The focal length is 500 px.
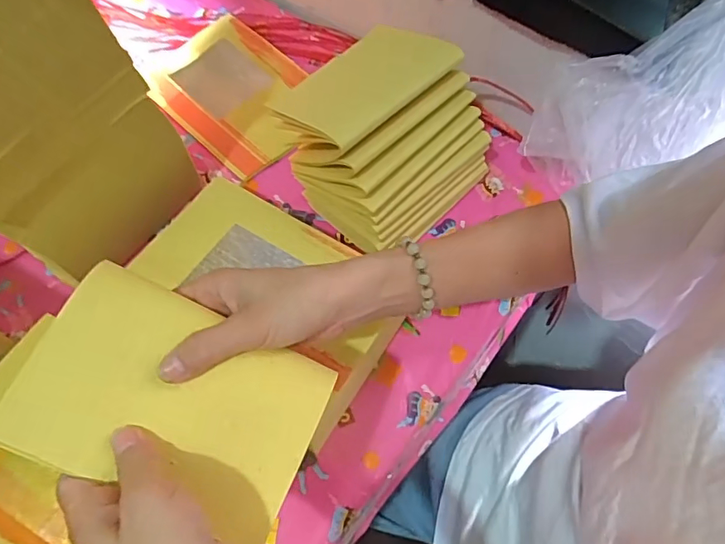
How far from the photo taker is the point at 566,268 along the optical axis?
39.3 cm

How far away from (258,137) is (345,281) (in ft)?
1.084

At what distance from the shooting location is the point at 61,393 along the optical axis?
11.25 inches

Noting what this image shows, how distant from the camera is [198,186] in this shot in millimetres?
552

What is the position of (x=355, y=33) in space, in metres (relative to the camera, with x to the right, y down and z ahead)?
(-0.009, -0.320, 0.668)

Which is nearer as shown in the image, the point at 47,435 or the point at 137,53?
the point at 47,435

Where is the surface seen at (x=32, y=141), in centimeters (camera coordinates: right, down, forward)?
(-24.4, -9.7, 37.8)

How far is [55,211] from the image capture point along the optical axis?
1.392 feet

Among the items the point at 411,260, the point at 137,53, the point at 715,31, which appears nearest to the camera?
the point at 411,260

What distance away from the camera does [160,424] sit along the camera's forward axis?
291 mm

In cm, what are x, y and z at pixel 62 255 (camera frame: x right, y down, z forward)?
(-26.1, -1.5, 44.7)

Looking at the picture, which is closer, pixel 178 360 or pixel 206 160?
pixel 178 360

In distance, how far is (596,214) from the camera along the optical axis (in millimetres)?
369

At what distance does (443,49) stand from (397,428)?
0.341 metres

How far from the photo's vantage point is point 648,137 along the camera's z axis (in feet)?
1.479

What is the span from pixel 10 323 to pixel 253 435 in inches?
13.83

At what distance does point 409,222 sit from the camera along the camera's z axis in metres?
0.481

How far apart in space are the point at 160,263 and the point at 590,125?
40.9 centimetres

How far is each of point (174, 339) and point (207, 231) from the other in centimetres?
20.0

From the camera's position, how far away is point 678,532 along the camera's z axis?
0.237m

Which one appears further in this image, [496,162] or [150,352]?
[496,162]

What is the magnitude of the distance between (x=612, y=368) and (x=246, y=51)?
71.8 cm

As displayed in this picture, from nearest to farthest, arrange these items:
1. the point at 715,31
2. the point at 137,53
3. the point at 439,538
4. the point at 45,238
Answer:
the point at 715,31
the point at 45,238
the point at 439,538
the point at 137,53
